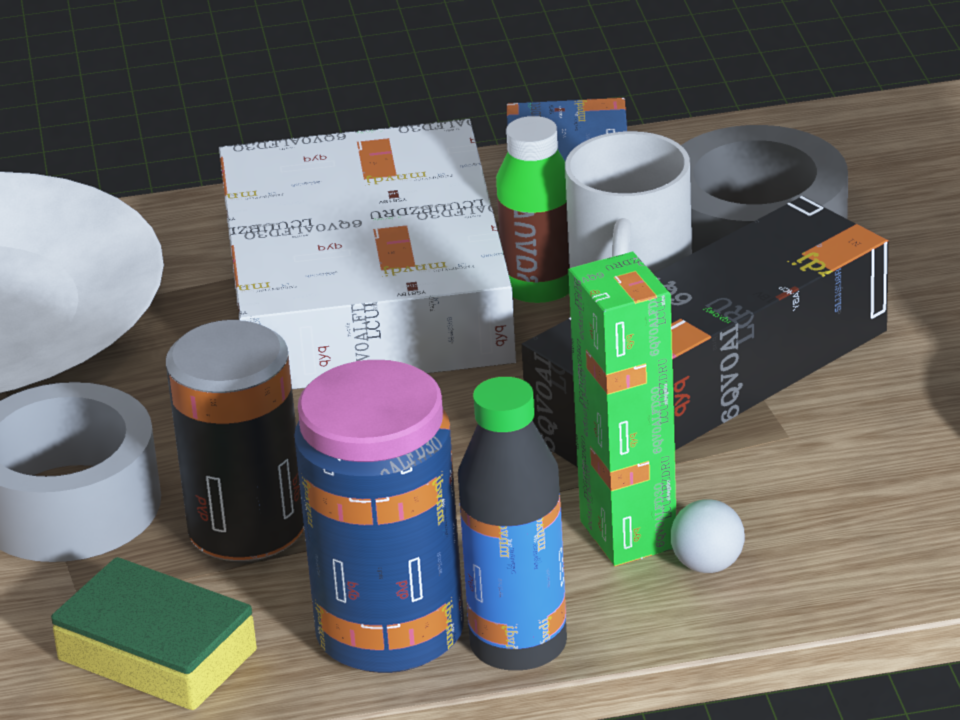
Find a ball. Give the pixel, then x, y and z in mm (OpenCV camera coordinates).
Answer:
(707, 536), at (122, 94, 1790)

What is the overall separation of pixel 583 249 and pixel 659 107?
201.7cm

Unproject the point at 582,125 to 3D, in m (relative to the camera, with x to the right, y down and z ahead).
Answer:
(0.066, -0.151, 2.154)

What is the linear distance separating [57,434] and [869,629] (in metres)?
0.48

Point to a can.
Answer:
[236,440]

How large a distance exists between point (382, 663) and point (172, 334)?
0.36 m

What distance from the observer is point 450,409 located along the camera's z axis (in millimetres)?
1954

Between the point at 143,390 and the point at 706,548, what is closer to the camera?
the point at 706,548

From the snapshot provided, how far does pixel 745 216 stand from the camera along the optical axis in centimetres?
202.1

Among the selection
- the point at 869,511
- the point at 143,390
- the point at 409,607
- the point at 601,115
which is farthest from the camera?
the point at 601,115

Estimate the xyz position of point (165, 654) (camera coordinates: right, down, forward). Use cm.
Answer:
(-16.3, 15.2, 173.4)

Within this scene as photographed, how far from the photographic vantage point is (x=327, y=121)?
399.0 centimetres

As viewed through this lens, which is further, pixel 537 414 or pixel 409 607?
pixel 537 414

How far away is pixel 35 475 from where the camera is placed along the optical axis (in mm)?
1923

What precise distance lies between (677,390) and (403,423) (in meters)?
0.25

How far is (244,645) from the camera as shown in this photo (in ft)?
5.80

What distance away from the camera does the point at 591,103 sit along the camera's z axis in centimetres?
217.7

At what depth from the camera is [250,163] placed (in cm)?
209.0

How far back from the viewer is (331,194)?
2.06 metres
